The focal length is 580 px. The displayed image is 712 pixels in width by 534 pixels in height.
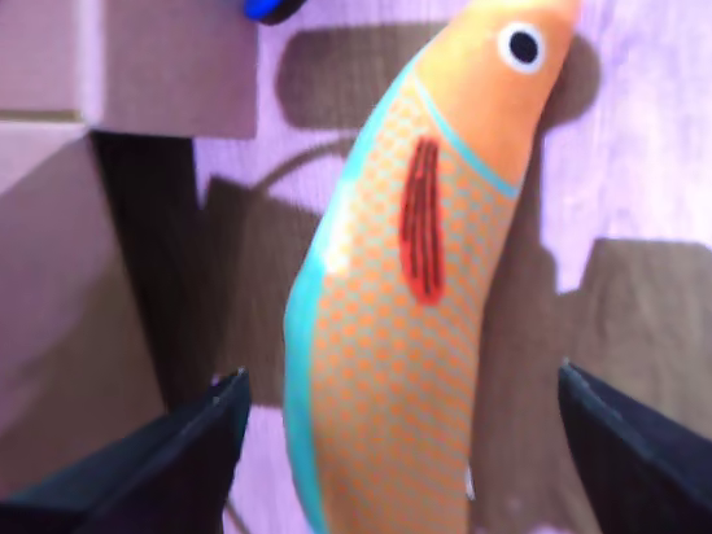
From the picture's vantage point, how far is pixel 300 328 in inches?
5.78

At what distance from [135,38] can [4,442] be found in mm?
97

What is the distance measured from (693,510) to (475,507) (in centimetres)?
12.1

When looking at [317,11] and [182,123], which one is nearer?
[182,123]

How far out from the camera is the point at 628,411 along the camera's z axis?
103mm

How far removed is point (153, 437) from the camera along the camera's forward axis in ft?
0.332

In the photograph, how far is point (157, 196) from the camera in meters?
0.223

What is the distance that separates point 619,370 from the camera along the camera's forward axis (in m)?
0.167

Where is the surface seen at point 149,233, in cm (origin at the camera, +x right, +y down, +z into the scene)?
(-7.8, -1.3, 22.7)

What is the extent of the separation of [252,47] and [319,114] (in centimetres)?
3.1

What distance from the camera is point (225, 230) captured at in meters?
0.214

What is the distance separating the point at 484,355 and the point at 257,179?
0.319 feet

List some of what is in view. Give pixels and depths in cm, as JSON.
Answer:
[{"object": "long orange plush fish toy", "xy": [411, 315], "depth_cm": 13.7}]

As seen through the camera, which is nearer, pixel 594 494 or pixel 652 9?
pixel 594 494

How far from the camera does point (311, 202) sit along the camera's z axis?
7.81 inches

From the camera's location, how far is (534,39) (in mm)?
136

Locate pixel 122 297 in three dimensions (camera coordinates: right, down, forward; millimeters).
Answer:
(-62, 8, 161)

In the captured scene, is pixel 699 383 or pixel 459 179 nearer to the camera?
pixel 459 179
